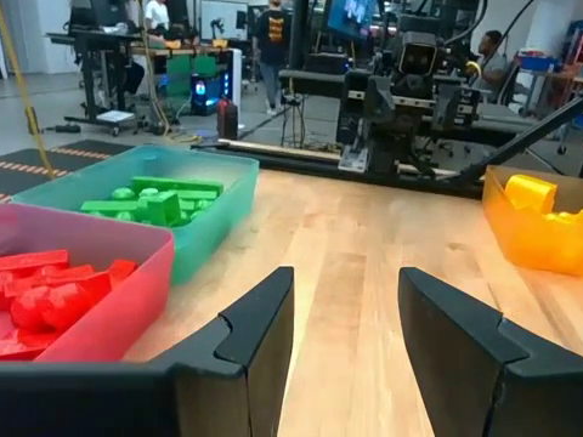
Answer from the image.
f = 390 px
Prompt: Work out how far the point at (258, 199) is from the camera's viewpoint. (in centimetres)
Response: 62.6 centimetres

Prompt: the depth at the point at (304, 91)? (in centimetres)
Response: 127.0 centimetres

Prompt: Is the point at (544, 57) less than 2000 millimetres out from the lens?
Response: No

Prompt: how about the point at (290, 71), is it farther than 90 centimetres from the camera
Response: Yes

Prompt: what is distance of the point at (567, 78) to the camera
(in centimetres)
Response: 416.8 centimetres

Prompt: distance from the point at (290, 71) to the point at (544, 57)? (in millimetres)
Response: 4327 millimetres

